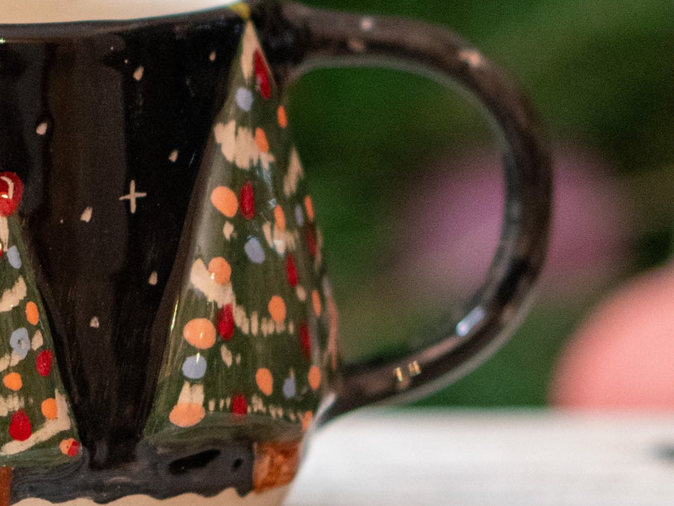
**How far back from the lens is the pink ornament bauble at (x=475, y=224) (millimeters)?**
In camera coordinates, the pink ornament bauble at (x=475, y=224) has a depth of 524mm.

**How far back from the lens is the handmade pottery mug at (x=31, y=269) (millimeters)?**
In camera coordinates, the handmade pottery mug at (x=31, y=269) has a depth of 299mm.

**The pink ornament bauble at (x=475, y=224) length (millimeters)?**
The object referred to as the pink ornament bauble at (x=475, y=224) is roughly 57mm long.

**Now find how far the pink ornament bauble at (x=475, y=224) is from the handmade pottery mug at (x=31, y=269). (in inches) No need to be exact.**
The handmade pottery mug at (x=31, y=269) and the pink ornament bauble at (x=475, y=224) are 10in apart.

